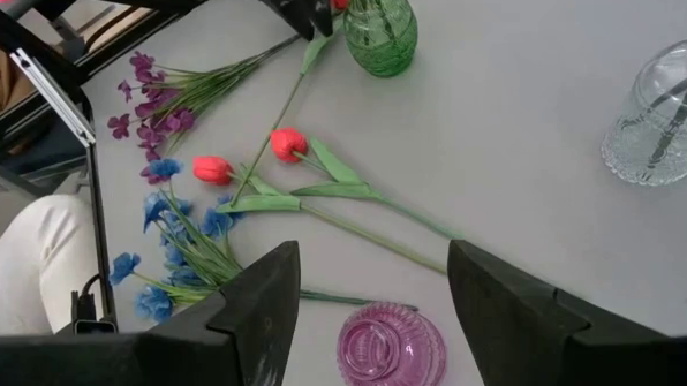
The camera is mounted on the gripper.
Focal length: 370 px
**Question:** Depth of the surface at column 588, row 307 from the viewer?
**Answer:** 7 cm from the camera.

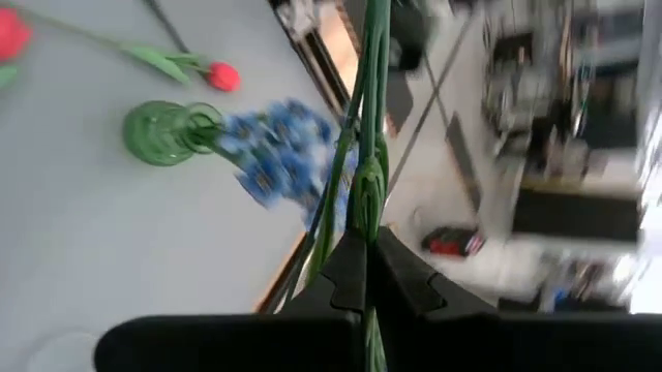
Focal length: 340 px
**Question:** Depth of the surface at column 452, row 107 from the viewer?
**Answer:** 356 cm from the camera.

